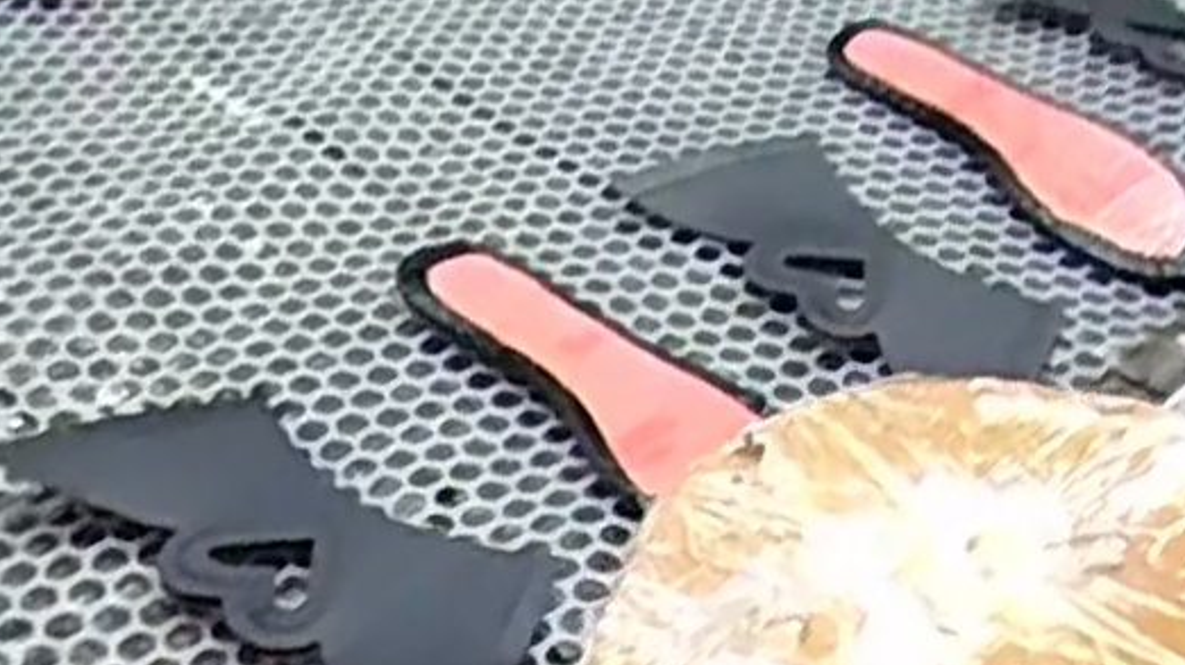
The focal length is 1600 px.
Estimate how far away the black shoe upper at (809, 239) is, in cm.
71.0
